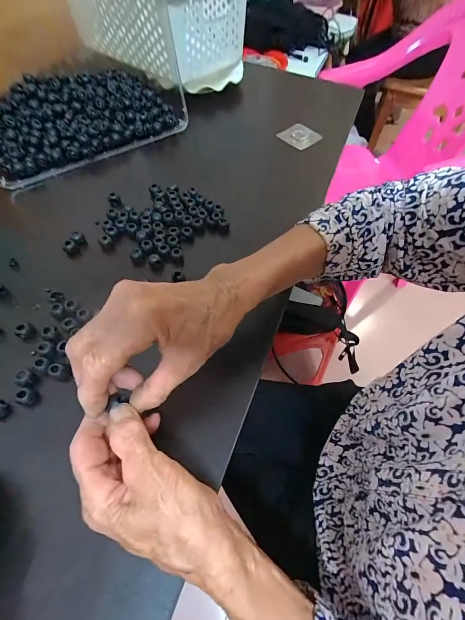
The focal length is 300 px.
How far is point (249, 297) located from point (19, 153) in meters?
0.422

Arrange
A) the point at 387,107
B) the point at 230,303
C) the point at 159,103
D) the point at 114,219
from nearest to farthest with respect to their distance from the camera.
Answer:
the point at 230,303 → the point at 114,219 → the point at 159,103 → the point at 387,107

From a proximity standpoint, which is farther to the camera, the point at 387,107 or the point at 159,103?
the point at 387,107

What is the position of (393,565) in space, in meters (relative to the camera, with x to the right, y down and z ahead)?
(0.116, 0.184, 0.196)

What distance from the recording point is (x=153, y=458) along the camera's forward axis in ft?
0.607

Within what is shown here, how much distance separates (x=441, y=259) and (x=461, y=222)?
0.050 meters

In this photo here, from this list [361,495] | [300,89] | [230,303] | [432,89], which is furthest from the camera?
[432,89]

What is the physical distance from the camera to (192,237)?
1.288 ft

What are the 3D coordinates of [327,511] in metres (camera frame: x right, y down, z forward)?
(0.108, 0.229, 0.319)

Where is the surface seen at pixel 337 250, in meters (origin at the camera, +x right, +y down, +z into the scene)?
(0.102, -0.056, 0.288)

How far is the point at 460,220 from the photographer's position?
9.42 inches

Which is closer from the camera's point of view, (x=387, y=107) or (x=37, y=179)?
(x=37, y=179)

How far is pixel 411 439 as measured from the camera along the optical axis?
233mm

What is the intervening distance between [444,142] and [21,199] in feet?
3.846

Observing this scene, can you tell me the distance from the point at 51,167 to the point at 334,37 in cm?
126.8

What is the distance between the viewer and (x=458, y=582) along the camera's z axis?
0.486ft

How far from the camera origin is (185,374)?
0.218 metres

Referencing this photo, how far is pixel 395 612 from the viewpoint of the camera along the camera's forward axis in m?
0.180

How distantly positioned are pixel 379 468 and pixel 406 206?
24.4 centimetres

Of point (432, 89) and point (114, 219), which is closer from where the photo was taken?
point (114, 219)

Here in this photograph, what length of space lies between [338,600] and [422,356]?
25.7cm

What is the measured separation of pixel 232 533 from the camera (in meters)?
0.186

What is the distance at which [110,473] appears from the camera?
198mm
